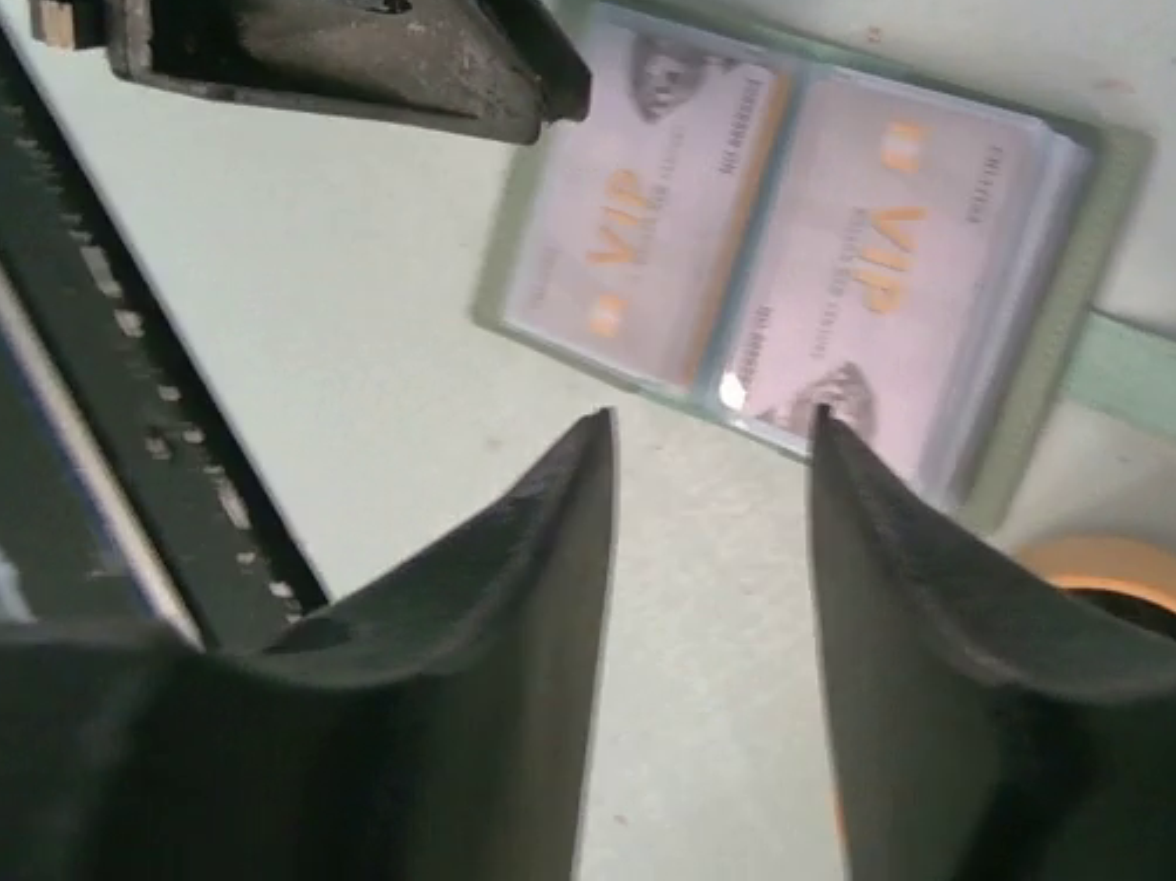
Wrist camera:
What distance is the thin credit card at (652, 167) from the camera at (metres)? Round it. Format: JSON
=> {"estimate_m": 0.27}
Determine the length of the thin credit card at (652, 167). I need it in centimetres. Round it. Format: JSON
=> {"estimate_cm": 9}
